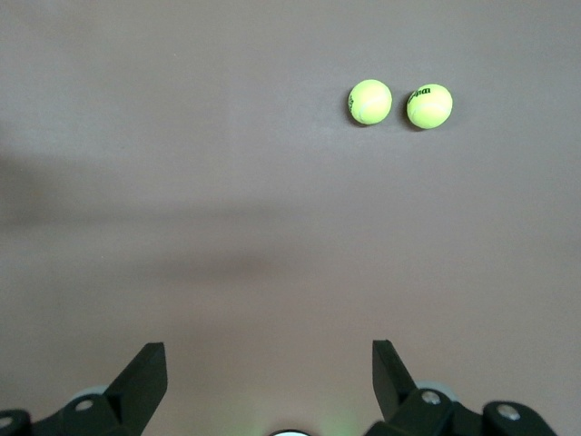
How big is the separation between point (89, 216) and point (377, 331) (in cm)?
57.3

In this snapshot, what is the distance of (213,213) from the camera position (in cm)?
62.8

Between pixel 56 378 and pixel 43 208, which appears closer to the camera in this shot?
pixel 43 208

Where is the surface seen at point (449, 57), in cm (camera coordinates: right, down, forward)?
(25.9, -26.7, 57.5)

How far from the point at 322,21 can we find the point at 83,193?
0.51 metres

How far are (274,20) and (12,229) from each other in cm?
59.8

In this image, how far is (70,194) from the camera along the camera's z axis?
0.62m

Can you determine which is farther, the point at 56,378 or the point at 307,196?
the point at 56,378

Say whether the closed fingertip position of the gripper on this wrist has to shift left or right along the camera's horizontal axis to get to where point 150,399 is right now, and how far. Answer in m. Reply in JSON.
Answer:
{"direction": "left", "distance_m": 0.044}

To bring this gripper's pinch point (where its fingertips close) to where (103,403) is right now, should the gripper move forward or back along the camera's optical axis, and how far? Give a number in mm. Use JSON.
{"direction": "back", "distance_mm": 59}

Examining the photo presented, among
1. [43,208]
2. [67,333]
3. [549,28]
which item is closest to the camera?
[549,28]

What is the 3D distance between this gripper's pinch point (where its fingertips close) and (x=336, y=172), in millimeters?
478

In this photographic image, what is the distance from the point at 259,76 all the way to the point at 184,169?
0.666 feet

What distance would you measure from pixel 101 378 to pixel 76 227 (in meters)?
0.31

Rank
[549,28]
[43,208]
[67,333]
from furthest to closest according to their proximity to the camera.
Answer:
[67,333] > [43,208] > [549,28]

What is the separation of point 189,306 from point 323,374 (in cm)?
29.2

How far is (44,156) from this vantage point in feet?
2.01

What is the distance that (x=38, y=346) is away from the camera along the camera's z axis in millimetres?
681

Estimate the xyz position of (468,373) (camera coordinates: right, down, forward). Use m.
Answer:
(0.344, 0.301, 0.679)

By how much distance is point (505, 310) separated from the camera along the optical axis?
654mm

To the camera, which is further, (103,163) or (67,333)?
(67,333)

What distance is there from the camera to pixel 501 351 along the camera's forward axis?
0.67m

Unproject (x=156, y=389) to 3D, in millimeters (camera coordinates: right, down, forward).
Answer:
(-54, 68, 139)

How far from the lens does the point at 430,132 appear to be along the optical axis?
1.959 ft

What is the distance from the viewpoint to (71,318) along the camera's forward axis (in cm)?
67.0

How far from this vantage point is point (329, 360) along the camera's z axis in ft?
2.22

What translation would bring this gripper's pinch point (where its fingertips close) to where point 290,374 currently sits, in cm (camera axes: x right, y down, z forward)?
(0.7, 24.4, 52.1)
